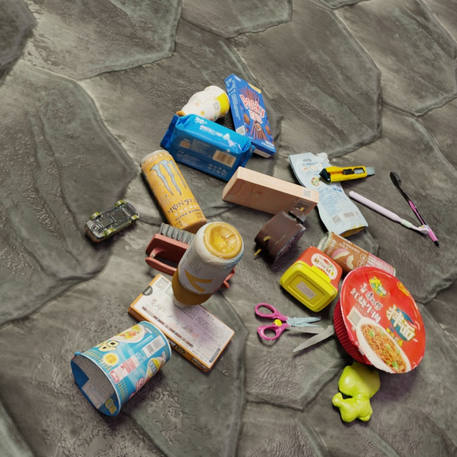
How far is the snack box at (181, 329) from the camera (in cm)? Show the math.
Edges: (142, 291), (221, 353)
True size parallel to the image plane: about 15.5 cm
Size in pixels = sqrt((221 - 142)^2 + (353 - 291)^2) = 100 px
Focal length: about 580 px
Depth = focal length * true size / size in pixels = 580 * 15.5 / 100 = 89.9 cm
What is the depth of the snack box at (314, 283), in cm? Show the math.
Edges: (294, 262), (335, 297)
True size parallel to the image plane: about 9.5 cm
Size in pixels = sqrt((335 - 294)^2 + (297 - 262)^2) = 54 px
Depth = focal length * true size / size in pixels = 580 * 9.5 / 54 = 102.0 cm
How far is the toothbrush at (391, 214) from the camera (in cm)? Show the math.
Edges: (348, 193), (426, 233)
True size parallel to the image plane: about 18.2 cm
Size in pixels = sqrt((426 - 348)^2 + (233 - 193)^2) = 88 px
Depth = focal length * true size / size in pixels = 580 * 18.2 / 88 = 120.0 cm
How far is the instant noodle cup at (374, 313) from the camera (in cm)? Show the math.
Edges: (379, 269), (380, 370)
True size parallel to the image plane: about 17.5 cm
Size in pixels = sqrt((380 - 379)^2 + (370 - 269)^2) = 101 px
Depth = focal length * true size / size in pixels = 580 * 17.5 / 101 = 100.5 cm
